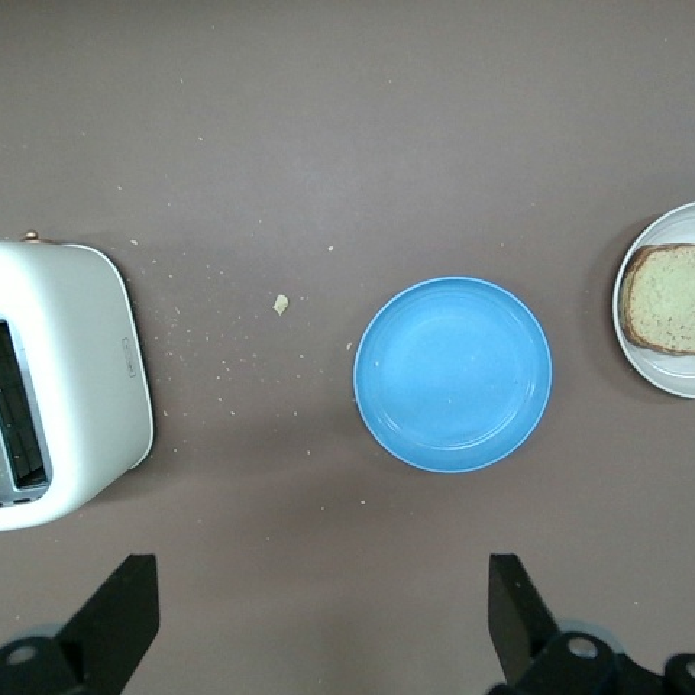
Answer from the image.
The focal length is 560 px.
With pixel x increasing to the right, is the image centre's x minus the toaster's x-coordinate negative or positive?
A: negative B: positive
B

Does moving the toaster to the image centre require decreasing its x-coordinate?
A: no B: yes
A

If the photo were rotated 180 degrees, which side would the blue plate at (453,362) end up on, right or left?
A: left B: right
A

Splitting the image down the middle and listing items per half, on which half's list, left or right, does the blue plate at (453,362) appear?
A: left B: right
B

